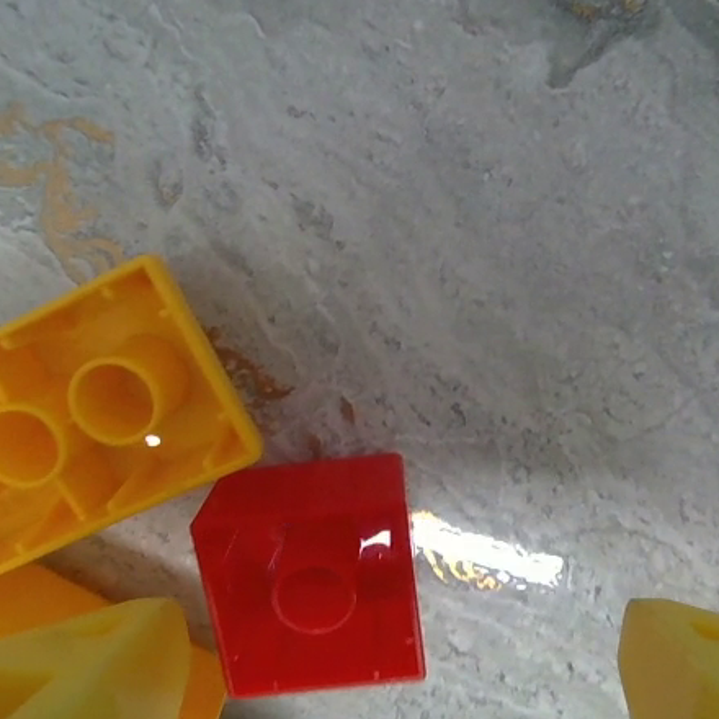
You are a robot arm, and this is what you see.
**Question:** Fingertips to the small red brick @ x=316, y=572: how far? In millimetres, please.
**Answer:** 16 millimetres

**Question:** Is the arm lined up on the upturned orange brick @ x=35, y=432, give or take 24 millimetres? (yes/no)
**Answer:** No

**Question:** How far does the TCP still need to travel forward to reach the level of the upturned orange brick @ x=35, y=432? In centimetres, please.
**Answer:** 1.3 centimetres

